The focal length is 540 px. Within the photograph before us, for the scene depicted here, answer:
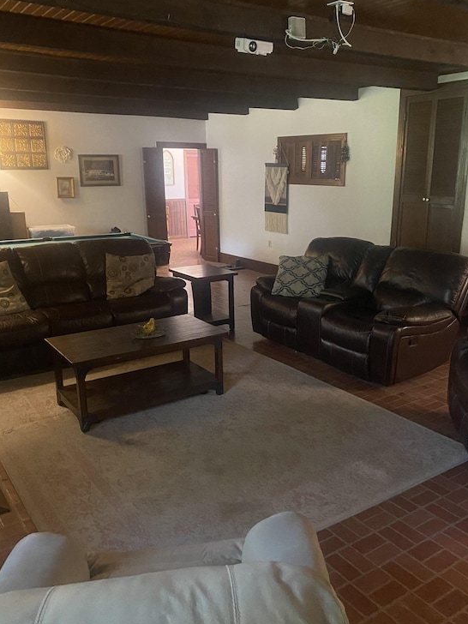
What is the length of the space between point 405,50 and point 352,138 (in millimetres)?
2937

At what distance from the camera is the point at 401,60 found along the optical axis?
15.5ft

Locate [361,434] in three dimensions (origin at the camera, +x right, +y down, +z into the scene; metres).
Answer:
(0.82, 0.78, 3.43)

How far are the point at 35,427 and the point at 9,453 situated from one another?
346mm

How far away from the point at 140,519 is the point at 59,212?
7233mm

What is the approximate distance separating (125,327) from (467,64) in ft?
11.3

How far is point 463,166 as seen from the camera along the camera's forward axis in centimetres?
567

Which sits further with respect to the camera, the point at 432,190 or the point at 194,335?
the point at 432,190

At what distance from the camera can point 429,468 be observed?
301 centimetres

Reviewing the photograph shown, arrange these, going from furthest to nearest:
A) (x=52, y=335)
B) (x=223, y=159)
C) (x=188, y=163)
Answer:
(x=188, y=163), (x=223, y=159), (x=52, y=335)

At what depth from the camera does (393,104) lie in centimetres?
639

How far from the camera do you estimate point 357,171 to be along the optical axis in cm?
697

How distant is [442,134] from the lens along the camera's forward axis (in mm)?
5851

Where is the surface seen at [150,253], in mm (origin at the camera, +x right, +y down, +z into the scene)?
(-845, -594, 5474)

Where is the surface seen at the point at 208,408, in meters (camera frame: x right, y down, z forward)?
(-0.18, 0.69, 3.85)

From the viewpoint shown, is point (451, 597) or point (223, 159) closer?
point (451, 597)

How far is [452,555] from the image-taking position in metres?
2.30

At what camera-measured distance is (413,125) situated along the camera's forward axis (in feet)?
20.2

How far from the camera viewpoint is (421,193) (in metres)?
6.16

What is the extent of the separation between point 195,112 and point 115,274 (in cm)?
472

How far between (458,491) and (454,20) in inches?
122

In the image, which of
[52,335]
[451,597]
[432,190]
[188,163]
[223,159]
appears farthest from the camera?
[188,163]

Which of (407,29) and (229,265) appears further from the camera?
(229,265)
